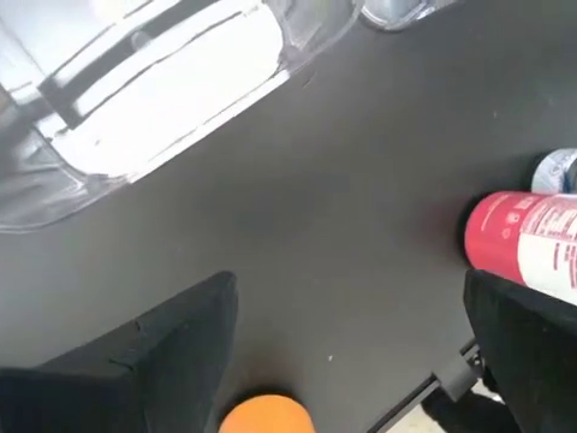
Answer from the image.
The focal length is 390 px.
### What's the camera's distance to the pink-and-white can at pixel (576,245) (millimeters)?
Estimated at 188 millimeters.

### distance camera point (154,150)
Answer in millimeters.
It's about 251 millimeters away.

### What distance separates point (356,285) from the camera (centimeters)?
It's 30 centimeters away.

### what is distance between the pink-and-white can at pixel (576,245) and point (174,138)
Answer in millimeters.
Close to 236 millimeters.

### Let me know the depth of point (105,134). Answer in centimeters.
Somewhere near 24 centimeters.

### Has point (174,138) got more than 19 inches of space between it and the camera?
Nope.

